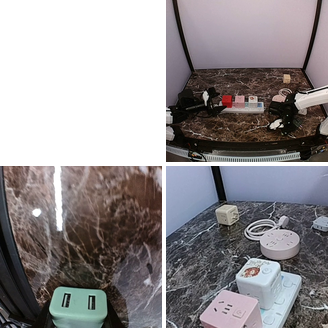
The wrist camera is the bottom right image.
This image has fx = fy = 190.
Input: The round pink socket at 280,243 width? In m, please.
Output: around 0.093 metres
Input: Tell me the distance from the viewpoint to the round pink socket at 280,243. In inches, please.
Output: around 17.3 inches
